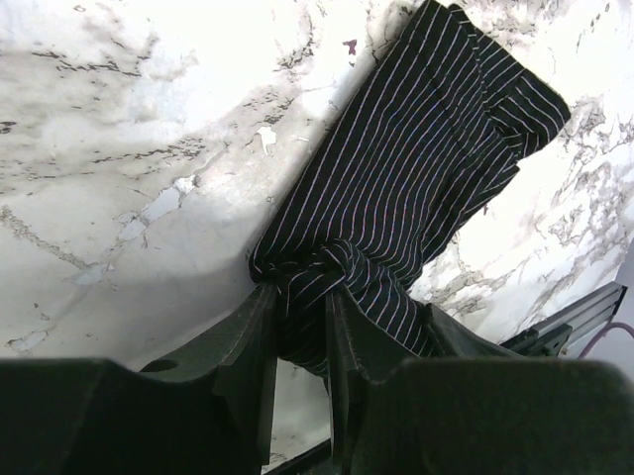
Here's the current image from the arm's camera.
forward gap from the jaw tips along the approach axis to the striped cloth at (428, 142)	6.1 centimeters
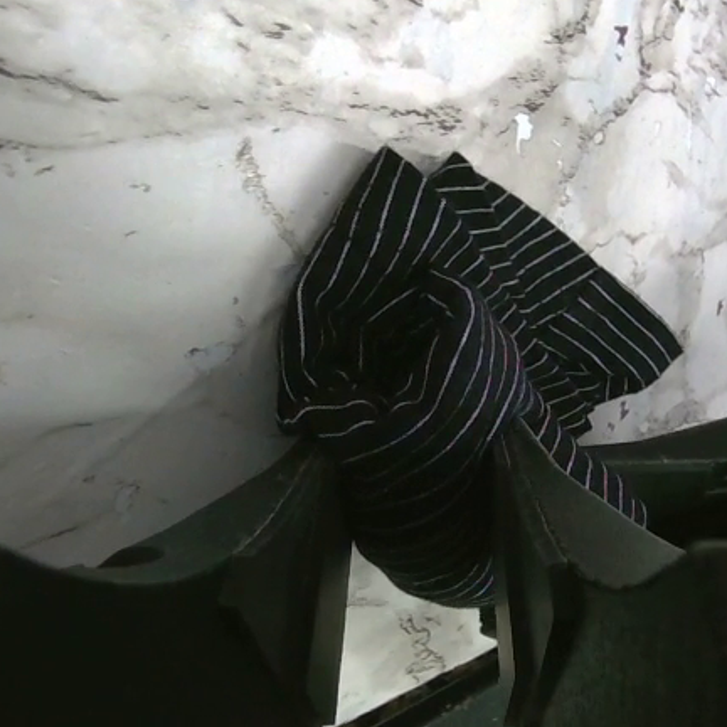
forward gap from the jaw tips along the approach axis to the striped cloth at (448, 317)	1.2 centimeters
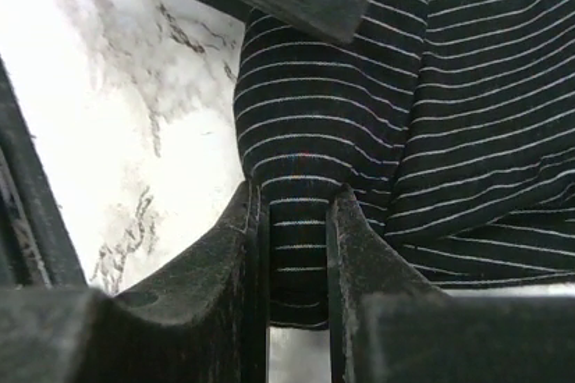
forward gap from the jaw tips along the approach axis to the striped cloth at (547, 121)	2.1 centimeters
